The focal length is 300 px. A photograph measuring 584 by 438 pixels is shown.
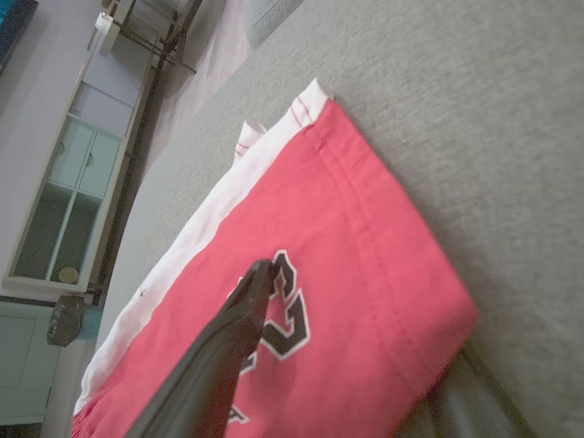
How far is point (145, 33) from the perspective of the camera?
243.8 cm

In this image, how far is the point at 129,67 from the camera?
7.295ft

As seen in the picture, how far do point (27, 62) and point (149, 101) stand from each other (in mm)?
751

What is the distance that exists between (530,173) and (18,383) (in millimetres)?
3218

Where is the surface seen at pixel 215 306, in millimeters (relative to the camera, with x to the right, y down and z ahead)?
(-35, 41, 141)

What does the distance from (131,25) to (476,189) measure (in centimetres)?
293.5

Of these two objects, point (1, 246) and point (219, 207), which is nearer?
point (219, 207)

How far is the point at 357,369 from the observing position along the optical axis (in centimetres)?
7.2

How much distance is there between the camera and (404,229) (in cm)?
8.0

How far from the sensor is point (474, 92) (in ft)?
0.31

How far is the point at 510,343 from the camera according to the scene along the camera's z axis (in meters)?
0.07

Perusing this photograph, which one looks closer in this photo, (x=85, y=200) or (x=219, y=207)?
(x=219, y=207)

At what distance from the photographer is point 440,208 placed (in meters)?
0.09

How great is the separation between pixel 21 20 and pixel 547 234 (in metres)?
2.99

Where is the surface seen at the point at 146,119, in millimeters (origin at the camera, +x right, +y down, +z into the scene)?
(-1129, -773, 2550)

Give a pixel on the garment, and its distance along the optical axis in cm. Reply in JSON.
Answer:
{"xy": [362, 244], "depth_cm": 8.7}

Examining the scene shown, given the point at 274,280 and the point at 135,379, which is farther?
the point at 135,379

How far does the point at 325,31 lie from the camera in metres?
0.19
